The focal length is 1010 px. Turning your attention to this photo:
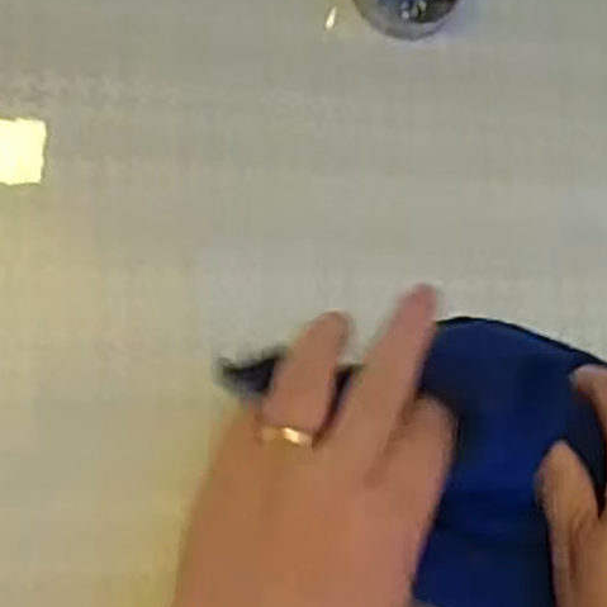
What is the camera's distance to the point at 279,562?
0.289 m

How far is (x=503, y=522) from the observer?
0.344m

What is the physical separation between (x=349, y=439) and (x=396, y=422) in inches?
0.62

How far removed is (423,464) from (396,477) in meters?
0.012

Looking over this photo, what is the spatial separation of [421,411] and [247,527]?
6.6cm

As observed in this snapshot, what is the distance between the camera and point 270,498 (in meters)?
0.297

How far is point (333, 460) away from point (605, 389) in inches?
4.38

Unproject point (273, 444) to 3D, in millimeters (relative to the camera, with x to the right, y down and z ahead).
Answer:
(-9, 42, 302)

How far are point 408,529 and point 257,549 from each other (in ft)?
0.147

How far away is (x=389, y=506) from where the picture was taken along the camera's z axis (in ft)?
0.969

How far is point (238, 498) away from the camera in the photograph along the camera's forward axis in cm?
29.9

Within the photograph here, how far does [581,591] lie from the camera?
1.036 ft

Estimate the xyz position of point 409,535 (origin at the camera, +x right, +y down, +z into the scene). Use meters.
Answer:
(0.031, 0.069, 0.294)

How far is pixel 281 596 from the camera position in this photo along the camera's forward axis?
0.286 meters

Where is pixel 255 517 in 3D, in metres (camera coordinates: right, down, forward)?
(-0.014, 0.063, 0.296)

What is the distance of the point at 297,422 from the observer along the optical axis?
304 mm

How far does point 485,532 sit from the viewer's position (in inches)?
13.51
